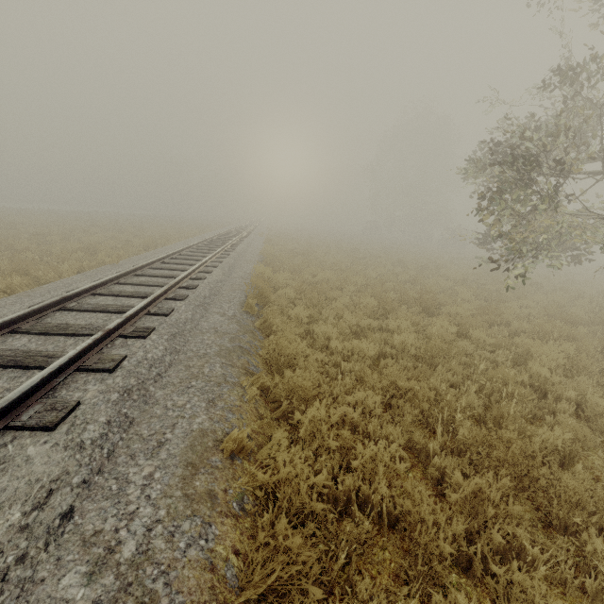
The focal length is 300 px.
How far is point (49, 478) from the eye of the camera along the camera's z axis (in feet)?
7.92

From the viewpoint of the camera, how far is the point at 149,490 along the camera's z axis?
2535mm

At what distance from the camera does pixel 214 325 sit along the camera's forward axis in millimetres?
6164

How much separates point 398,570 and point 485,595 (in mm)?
716

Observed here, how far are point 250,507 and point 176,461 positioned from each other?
812 mm

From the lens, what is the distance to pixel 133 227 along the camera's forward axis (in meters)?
25.7

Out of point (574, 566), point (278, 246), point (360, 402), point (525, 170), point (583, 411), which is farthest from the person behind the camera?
point (278, 246)

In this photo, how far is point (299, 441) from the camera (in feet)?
11.9

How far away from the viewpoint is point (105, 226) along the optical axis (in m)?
22.2

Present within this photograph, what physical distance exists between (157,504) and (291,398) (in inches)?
90.8

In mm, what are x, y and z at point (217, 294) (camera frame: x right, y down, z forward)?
(-2310, -194, 8258)

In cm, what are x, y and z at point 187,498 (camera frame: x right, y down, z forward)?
(-96, 165, 254)

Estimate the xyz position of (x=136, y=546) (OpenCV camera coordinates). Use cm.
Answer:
(-116, 172, 212)

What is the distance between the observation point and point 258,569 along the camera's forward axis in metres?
2.19

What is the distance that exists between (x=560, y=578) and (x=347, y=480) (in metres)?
1.94

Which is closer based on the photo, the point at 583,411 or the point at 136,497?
the point at 136,497

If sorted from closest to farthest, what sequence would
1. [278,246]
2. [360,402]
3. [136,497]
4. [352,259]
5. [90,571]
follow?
[90,571]
[136,497]
[360,402]
[352,259]
[278,246]

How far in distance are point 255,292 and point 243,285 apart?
1874mm

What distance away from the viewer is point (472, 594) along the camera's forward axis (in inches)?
98.7

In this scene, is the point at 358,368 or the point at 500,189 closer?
the point at 358,368
